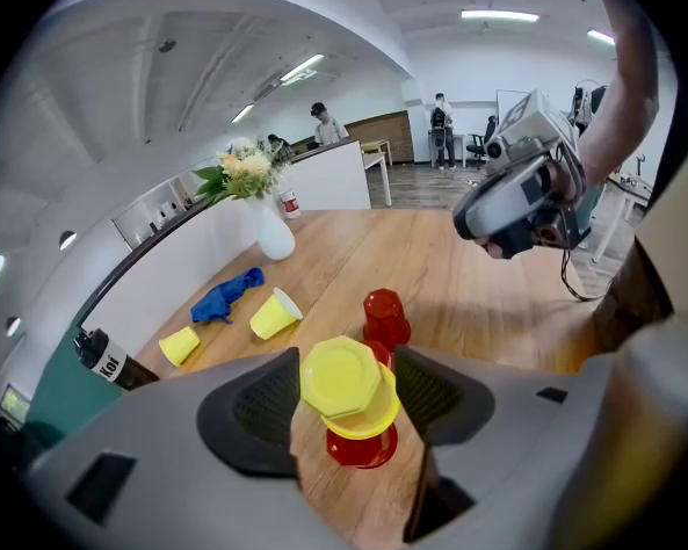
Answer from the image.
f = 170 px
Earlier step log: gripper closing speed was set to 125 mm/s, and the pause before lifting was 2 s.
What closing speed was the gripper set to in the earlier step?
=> The gripper's closing speed was set to 125 mm/s.
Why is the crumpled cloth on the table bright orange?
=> The crumpled cloth on the table is actually blue, not orange.
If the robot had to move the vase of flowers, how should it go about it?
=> It should grip the vase gently around its body and keep it upright so it doesn't tip over or spill.
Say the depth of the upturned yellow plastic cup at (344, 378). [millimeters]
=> 84 mm.
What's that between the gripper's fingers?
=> There's an upside-down yellow cup between the gripper's fingers.
